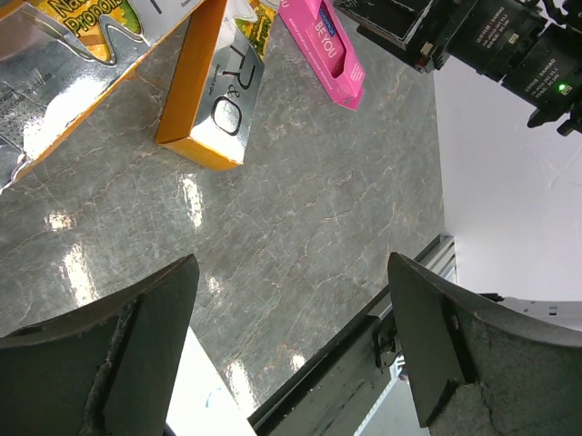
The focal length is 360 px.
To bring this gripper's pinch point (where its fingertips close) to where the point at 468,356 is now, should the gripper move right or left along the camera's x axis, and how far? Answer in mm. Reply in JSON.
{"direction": "right", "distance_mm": 41}

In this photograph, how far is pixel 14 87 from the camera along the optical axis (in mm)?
155

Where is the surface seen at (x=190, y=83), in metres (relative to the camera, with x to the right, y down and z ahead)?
(-0.071, -0.092, 0.240)

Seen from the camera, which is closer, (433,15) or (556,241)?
(433,15)

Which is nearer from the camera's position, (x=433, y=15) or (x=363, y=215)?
(x=433, y=15)

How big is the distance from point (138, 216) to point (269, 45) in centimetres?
20.5

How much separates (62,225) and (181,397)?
0.128 meters

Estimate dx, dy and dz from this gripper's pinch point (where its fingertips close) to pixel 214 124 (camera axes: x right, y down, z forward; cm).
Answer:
(-5.3, -8.2, 8.8)

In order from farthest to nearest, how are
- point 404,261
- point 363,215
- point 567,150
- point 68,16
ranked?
point 567,150
point 363,215
point 68,16
point 404,261

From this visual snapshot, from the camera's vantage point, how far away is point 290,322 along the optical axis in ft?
1.200

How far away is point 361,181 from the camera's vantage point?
47.6 cm

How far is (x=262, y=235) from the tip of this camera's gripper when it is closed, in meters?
0.185

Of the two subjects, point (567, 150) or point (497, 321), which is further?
point (567, 150)

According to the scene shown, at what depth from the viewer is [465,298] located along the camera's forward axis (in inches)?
3.74

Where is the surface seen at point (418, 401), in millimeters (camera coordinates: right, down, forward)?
(39, 58, 113)

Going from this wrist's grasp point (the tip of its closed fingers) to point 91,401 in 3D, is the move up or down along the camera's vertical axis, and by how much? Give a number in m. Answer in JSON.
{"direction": "down", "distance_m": 0.019}

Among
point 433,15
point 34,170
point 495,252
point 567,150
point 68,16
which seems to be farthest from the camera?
point 495,252

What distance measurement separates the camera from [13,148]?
15.6cm

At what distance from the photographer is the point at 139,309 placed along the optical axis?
9.4cm

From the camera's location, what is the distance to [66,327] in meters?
0.076

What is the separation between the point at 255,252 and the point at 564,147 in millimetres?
620

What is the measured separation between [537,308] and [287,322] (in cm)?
31.4

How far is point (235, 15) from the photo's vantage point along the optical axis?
0.248 m

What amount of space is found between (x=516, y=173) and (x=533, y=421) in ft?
2.432

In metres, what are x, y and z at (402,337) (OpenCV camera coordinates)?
(0.039, 0.043, 0.130)

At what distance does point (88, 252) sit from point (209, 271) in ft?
0.306

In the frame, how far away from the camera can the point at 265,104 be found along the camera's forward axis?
0.332 metres
